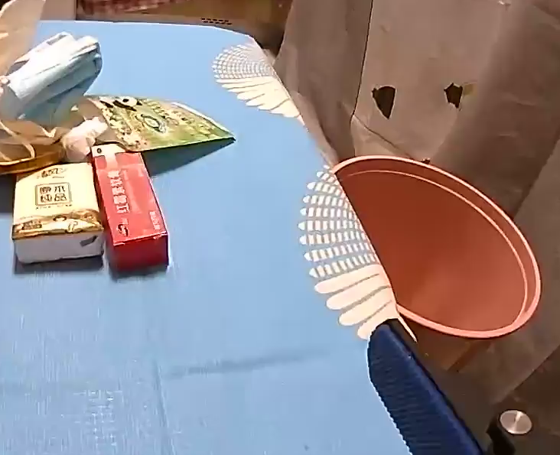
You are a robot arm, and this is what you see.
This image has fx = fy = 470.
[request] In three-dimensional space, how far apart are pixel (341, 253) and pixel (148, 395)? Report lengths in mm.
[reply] It's about 168mm.
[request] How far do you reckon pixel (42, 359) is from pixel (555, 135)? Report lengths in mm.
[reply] 564mm
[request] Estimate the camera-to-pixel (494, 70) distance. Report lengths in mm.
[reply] 511mm from the camera.
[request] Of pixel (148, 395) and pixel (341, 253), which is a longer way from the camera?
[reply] My answer is pixel (341, 253).
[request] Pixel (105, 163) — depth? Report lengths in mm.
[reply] 306mm.
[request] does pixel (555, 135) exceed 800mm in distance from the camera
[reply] No.
